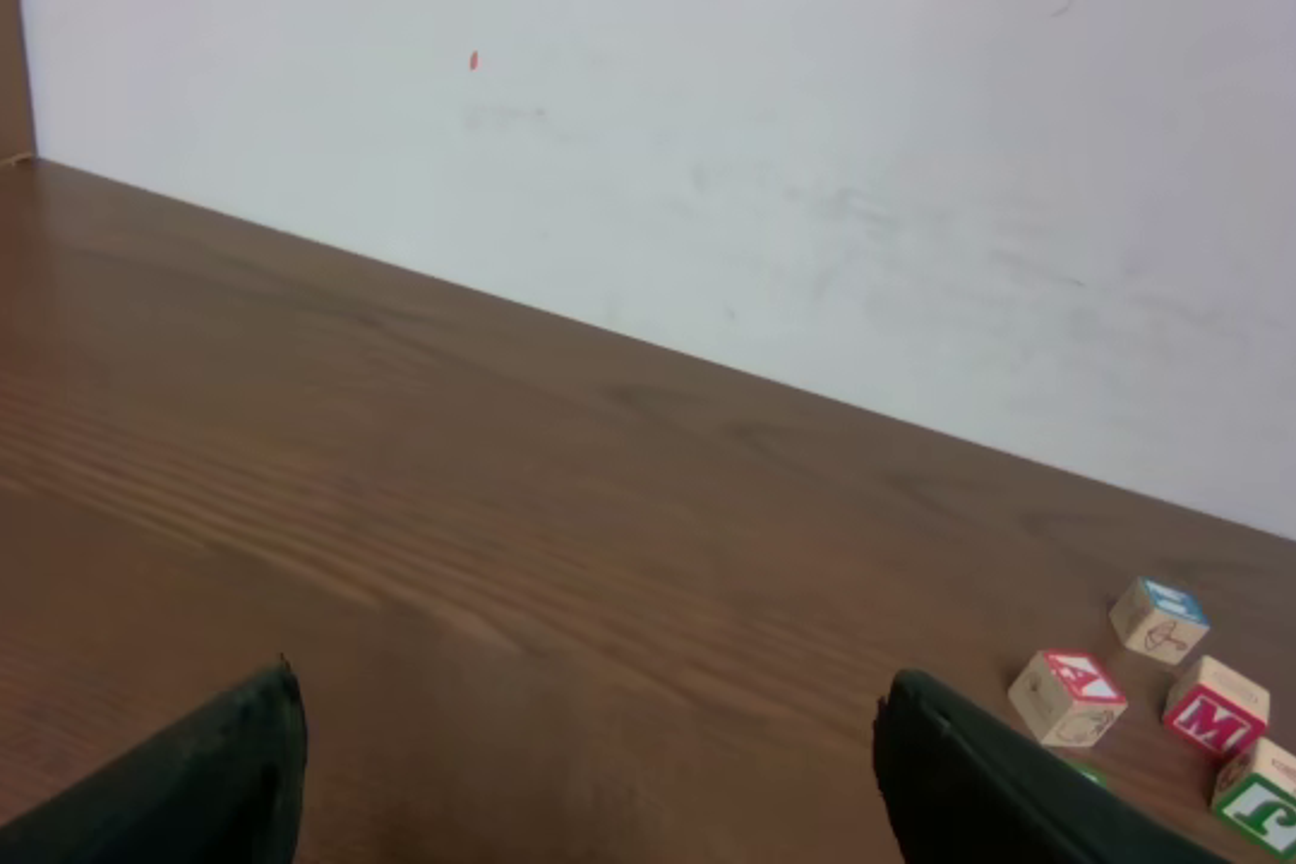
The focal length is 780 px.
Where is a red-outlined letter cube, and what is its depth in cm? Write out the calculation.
Position in the image: (1220, 704)
Opposite edges: (1198, 742), (1239, 674)
Span in the image = √((1239 - 1198)² + (742 - 674)²) = 79 px
Real span ≈ 3.8 cm
Depth = focal length × real span / span in the image = 780 × 3.8 / 79 = 37.5 cm
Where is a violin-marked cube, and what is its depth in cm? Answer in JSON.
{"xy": [1064, 694], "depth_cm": 34.1}
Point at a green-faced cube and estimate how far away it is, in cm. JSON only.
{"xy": [1273, 795], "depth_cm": 32.3}
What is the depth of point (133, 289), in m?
0.50
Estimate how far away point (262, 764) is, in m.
0.09
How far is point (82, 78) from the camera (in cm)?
60.5
